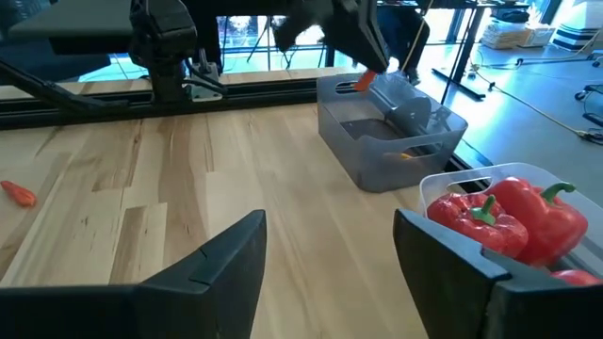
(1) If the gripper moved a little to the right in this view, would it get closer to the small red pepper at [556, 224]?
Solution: yes
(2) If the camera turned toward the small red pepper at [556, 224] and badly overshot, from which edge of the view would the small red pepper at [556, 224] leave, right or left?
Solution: left
